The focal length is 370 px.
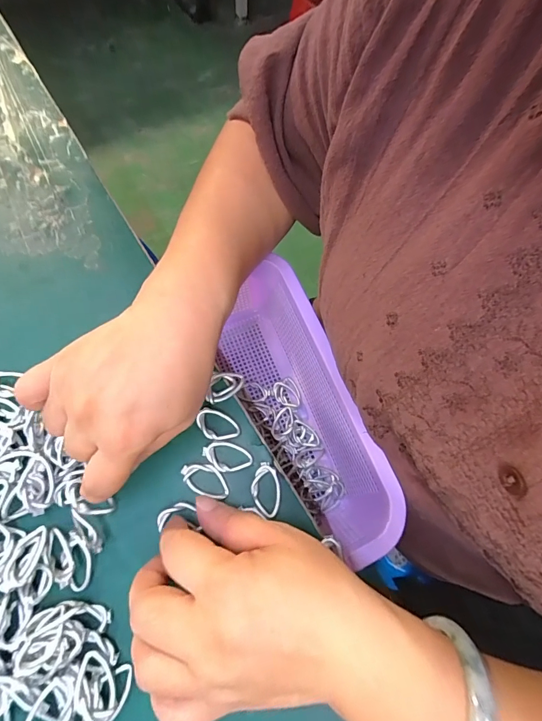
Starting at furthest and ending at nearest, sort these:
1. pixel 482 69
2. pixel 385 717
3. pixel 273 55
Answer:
1. pixel 273 55
2. pixel 385 717
3. pixel 482 69

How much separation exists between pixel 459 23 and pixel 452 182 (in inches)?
2.36

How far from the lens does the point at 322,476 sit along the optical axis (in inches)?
13.52

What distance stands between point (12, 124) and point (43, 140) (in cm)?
3.5

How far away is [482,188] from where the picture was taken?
148mm

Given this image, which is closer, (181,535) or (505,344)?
(505,344)

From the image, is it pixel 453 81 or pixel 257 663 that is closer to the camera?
pixel 453 81

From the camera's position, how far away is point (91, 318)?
293mm

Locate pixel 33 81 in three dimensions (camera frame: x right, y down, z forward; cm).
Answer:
(-23.6, -28.0, 35.0)

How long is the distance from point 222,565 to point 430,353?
0.468ft

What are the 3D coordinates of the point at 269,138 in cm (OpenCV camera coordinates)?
(-0.1, -15.7, 24.8)

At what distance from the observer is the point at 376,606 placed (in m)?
0.184

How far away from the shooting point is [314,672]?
0.582ft

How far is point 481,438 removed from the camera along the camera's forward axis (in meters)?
0.181

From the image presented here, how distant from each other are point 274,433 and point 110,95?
1485 mm

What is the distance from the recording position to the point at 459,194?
15.7cm

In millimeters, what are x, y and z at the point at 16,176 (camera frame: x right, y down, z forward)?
(-226, -165, 320)

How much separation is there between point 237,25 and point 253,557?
6.643ft

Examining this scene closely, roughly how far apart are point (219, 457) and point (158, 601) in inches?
3.49

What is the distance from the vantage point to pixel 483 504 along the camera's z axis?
18.7cm

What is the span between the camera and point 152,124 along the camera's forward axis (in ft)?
4.364

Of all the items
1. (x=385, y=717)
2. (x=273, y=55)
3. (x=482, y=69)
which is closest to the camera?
(x=482, y=69)

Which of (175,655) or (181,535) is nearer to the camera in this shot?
(175,655)
